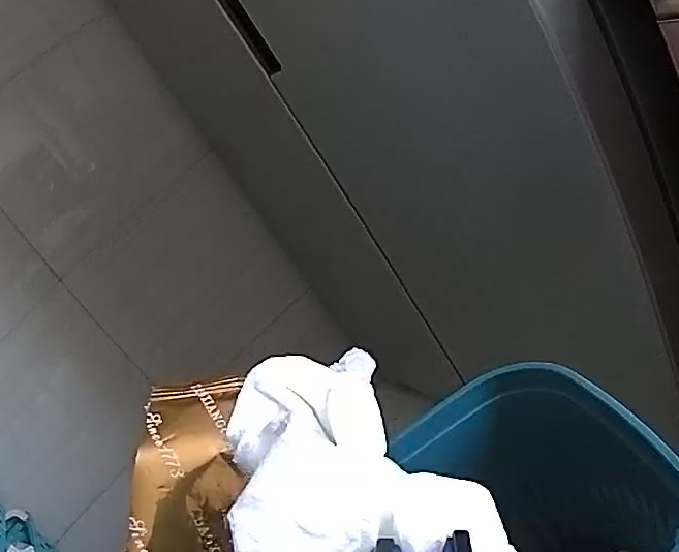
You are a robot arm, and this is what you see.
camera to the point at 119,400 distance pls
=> Around 50.2 inches.
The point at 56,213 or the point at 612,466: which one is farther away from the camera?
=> The point at 56,213.
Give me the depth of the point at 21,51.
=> Around 43.4 inches.
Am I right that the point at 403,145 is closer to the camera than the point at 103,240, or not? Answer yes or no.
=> Yes.
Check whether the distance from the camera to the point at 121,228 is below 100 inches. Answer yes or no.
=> Yes.
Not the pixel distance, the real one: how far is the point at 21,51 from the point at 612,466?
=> Around 49.6 inches.
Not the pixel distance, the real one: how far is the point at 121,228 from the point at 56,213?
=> Around 5.6 inches.
